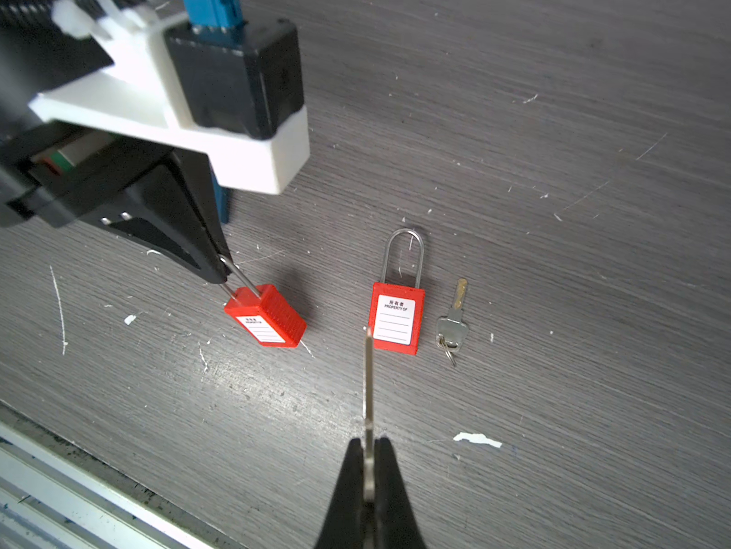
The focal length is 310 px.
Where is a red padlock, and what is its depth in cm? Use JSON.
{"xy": [396, 302], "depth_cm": 22.5}
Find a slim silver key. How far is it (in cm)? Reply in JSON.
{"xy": [451, 326], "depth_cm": 23.5}
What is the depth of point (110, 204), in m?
0.134
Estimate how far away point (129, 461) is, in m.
0.268
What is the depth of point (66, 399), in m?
0.280
